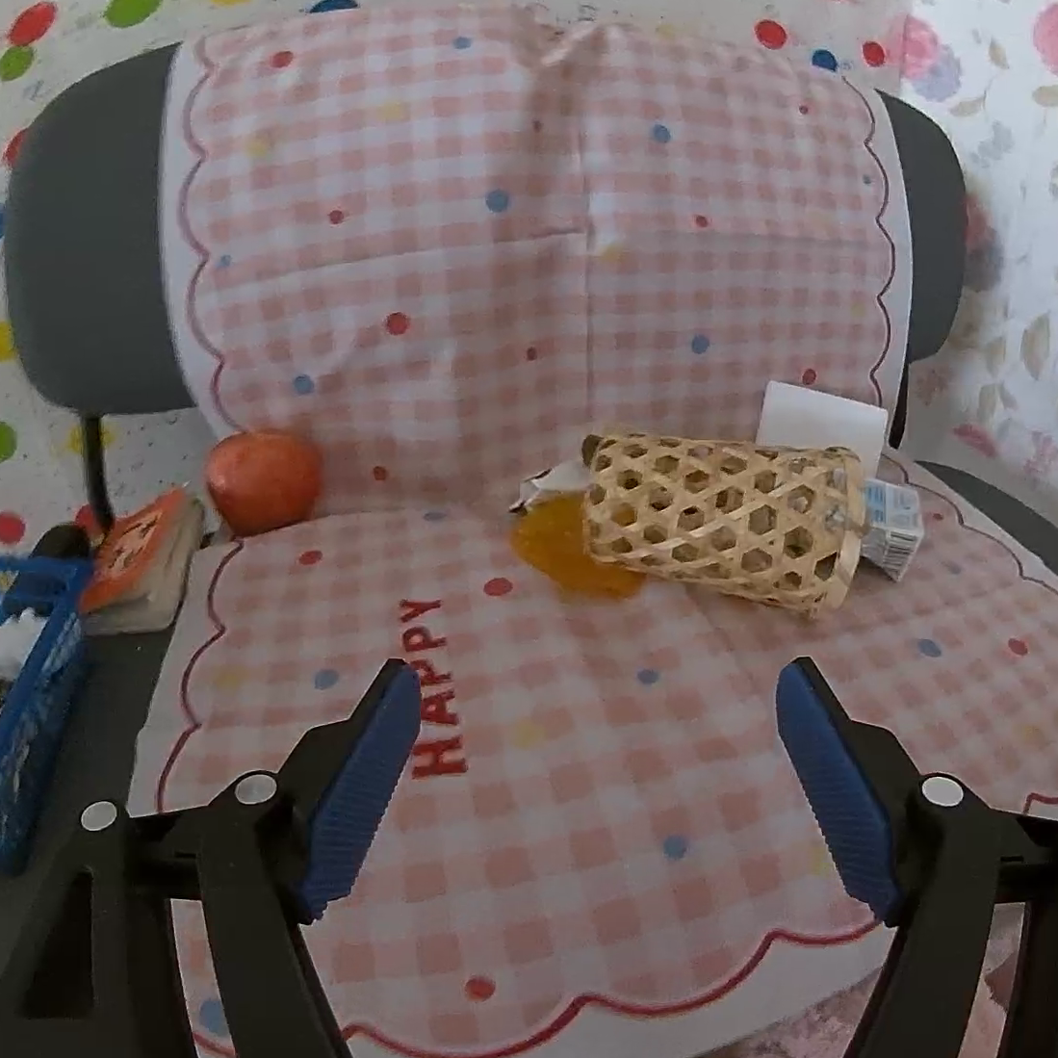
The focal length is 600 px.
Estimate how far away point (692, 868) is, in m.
0.186
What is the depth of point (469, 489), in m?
0.425
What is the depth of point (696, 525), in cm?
27.3
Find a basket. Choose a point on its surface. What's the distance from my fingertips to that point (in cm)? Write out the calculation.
Where the fingertips would meet: at (594, 672), depth ~ 13.1 cm
Basket: at (726, 515), depth ~ 26.8 cm
Ahead = object depth - fingertip depth = 26.8 - 13.1 = 13.7 cm
Right of the fingertips ~ 6.0 cm
Down from the fingertips ~ -3.6 cm
Total distance = sqrt(ahead**2 + right**2 + down**2) = sqrt(13.7**2 + 6.0**2 + (-3.6)**2) = 15.4 cm
